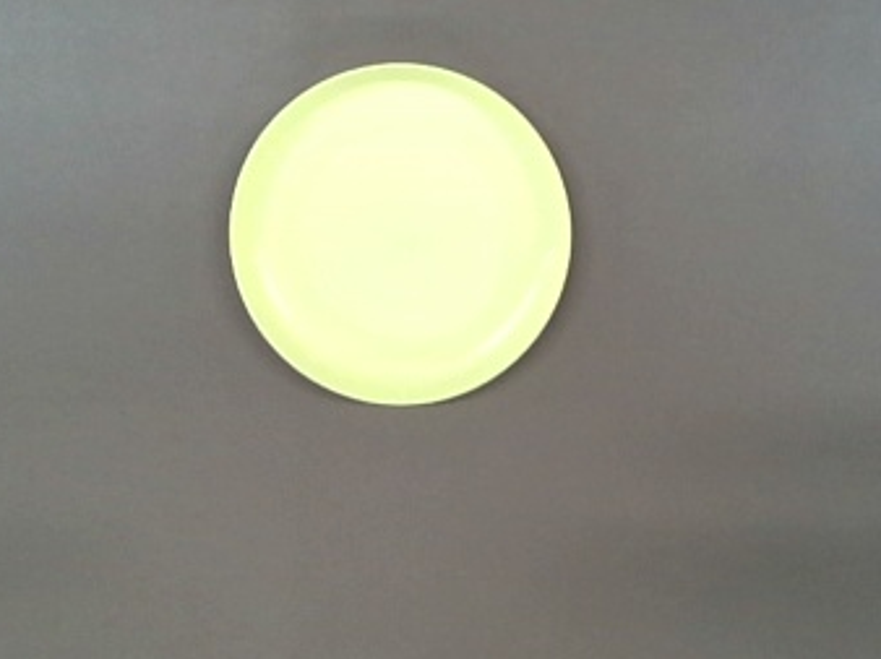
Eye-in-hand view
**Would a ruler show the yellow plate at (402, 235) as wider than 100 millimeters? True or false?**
true

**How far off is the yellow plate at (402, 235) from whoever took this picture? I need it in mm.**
556 millimeters

